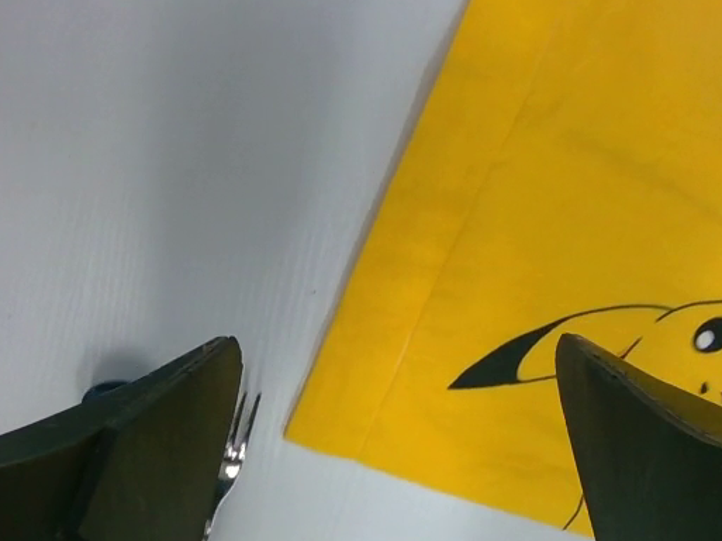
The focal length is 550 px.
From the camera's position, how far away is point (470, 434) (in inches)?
11.79

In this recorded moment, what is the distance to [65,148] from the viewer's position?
0.819 feet

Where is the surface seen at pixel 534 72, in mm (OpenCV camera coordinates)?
(86, -98, 267)

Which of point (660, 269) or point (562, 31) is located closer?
point (562, 31)

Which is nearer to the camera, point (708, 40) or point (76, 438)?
point (76, 438)

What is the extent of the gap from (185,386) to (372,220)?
17.0cm

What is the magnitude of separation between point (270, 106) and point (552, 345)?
0.629ft

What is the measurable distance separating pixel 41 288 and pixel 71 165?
0.058m

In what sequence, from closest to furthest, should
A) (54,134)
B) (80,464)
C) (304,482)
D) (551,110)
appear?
(80,464)
(54,134)
(551,110)
(304,482)

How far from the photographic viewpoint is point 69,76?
0.245 m

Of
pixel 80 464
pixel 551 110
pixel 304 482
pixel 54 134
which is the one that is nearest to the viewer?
pixel 80 464

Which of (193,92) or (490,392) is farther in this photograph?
(490,392)

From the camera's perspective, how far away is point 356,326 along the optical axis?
0.280 meters

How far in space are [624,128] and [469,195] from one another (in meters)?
0.090

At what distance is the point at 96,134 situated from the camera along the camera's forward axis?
0.250 meters

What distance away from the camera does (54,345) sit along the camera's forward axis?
0.864 ft

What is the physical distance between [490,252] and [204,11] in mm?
175

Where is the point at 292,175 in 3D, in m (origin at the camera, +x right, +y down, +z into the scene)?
(-0.032, -0.045, 0.263)

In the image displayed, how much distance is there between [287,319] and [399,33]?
14.7 cm

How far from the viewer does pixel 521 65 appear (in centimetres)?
26.6

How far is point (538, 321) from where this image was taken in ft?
0.960

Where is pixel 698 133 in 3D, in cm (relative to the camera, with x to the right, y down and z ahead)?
(18.1, -7.4, 28.4)

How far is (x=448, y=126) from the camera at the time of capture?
0.268m
